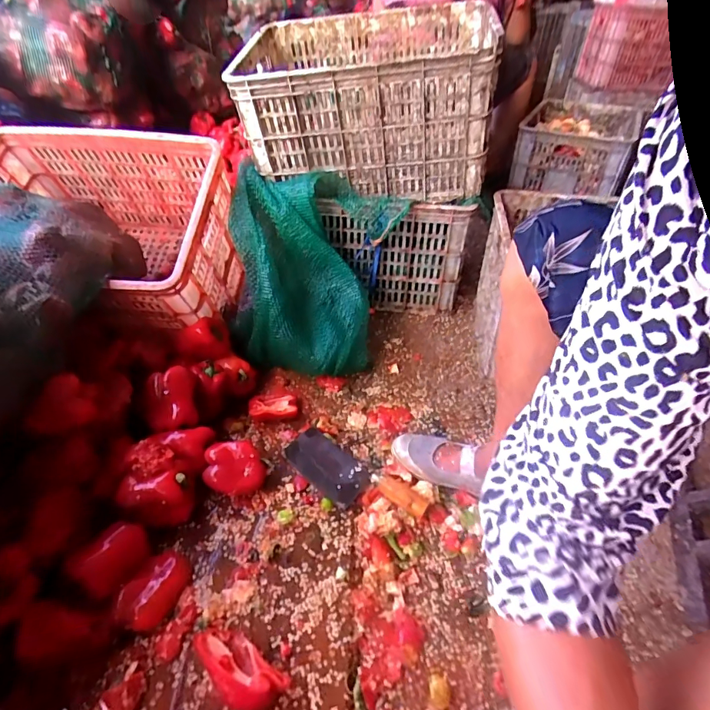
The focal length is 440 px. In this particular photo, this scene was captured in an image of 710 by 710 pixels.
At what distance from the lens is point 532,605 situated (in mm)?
246

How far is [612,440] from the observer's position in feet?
0.77

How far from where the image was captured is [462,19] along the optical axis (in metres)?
0.99

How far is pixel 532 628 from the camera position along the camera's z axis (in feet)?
0.79

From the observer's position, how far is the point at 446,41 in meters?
1.01

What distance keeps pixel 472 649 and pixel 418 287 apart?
0.77 m

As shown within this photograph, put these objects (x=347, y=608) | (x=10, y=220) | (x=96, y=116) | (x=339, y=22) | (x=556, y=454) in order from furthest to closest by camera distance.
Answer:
(x=96, y=116) → (x=339, y=22) → (x=10, y=220) → (x=347, y=608) → (x=556, y=454)

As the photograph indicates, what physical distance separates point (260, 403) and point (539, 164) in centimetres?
124.2

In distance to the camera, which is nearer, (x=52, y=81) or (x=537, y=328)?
(x=537, y=328)

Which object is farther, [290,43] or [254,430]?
[290,43]

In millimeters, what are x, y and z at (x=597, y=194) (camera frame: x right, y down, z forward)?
(790, -522, 1423)

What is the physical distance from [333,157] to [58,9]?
805mm

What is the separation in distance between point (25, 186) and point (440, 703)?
4.236 feet

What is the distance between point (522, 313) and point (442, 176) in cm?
53.8

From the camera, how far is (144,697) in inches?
19.89

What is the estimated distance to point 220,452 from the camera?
0.70 m

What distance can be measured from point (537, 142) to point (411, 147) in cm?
77.1

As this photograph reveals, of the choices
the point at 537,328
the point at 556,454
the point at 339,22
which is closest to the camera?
the point at 556,454

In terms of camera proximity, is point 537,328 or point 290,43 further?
point 290,43

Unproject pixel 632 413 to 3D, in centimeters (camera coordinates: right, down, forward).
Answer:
(14.2, 3.0, 22.4)

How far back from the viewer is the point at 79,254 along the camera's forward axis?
2.440ft

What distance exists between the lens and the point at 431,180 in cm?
94.6

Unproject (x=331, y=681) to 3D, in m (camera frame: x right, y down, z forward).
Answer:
(-0.028, 0.389, 0.521)
